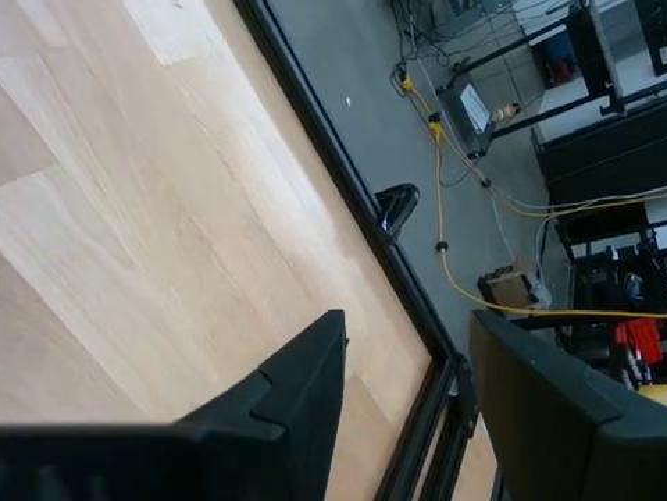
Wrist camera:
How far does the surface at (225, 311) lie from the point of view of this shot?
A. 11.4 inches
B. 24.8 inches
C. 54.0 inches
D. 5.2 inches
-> A
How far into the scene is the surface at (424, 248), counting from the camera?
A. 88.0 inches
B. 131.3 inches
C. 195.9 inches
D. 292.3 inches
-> A
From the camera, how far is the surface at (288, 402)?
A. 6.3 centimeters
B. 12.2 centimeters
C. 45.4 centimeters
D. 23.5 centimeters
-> A
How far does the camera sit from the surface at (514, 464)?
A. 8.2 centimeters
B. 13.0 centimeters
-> A
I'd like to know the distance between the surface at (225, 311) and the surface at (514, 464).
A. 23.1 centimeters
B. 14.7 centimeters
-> A
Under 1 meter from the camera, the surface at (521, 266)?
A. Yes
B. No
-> B
